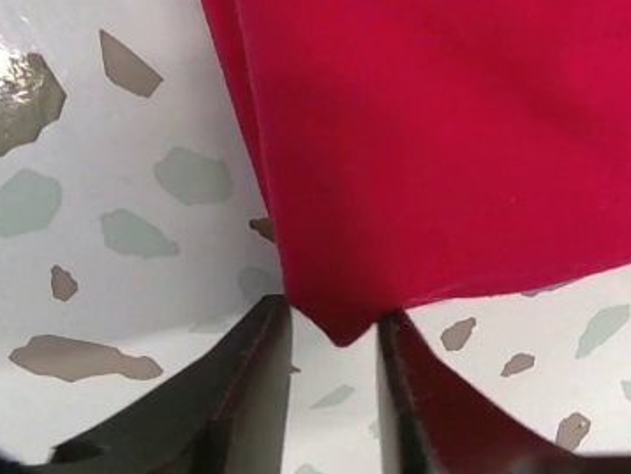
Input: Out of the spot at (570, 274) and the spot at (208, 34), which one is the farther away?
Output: the spot at (570, 274)
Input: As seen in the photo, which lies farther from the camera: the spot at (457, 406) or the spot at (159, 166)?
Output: the spot at (159, 166)
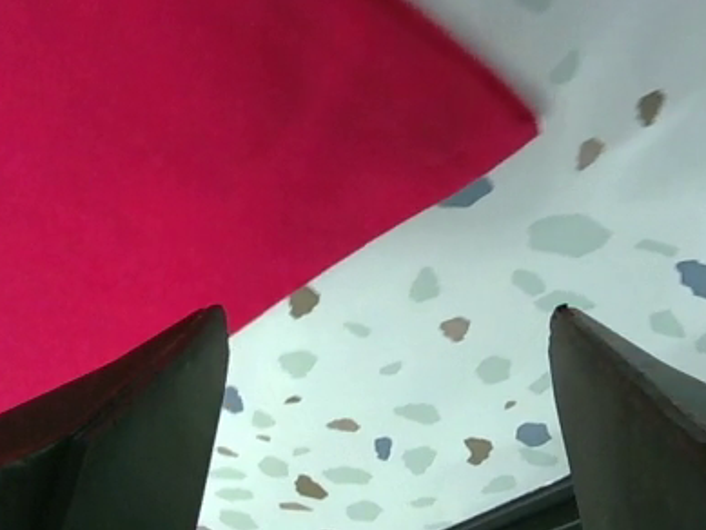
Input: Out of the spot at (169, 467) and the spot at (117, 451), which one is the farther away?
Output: the spot at (169, 467)
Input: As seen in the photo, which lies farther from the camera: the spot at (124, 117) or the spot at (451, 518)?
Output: the spot at (451, 518)
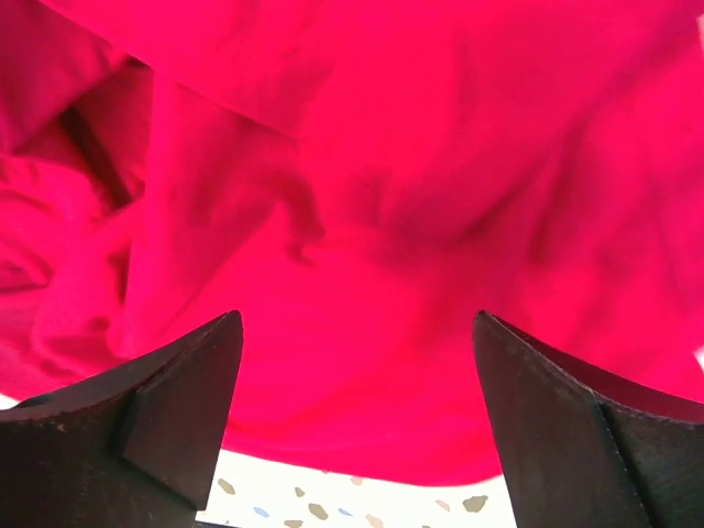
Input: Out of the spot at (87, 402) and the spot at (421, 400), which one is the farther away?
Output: the spot at (421, 400)
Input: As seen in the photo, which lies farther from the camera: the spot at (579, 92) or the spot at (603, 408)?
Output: the spot at (579, 92)
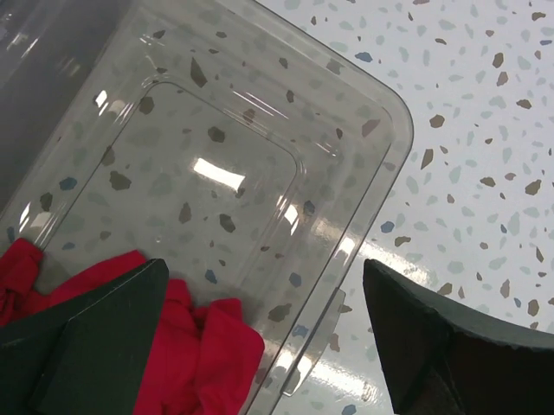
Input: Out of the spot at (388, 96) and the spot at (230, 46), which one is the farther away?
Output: the spot at (230, 46)
